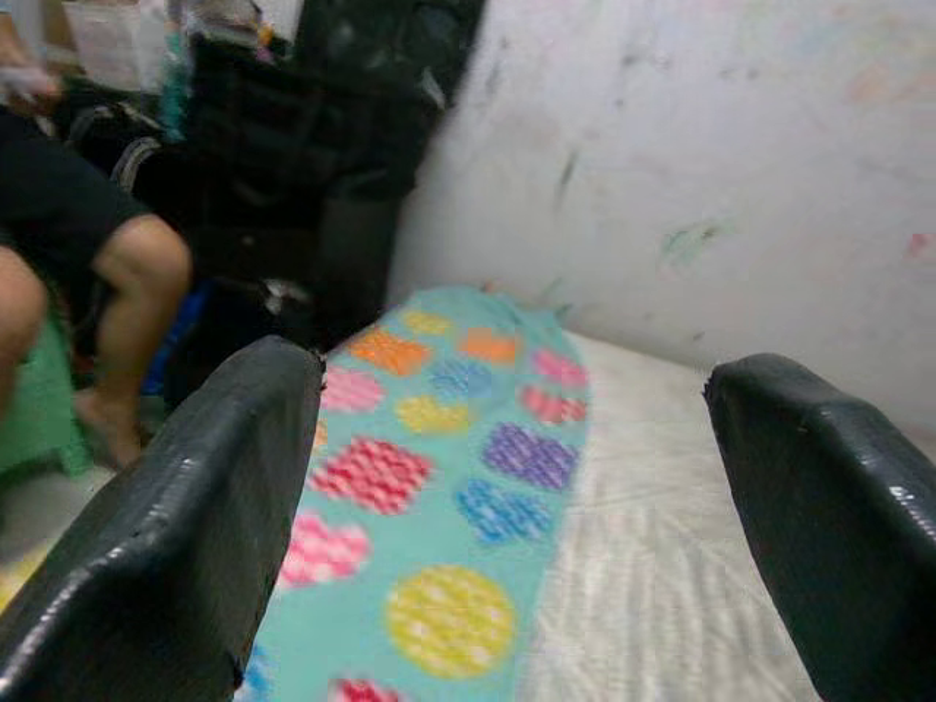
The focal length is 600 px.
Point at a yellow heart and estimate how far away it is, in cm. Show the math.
Pixel: (424, 416)
Endpoints: (397, 413), (473, 413)
Apparent size = 473 - 397 = 76 px
True size ≈ 12.5 cm
Distance from the camera = focal length * true size / apparent size = 600 * 12.5 / 76 = 98.7 cm
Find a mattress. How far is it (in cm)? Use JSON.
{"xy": [654, 610], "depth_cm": 66.3}
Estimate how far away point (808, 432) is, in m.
0.074
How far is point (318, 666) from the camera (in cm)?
52.3
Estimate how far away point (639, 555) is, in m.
0.745
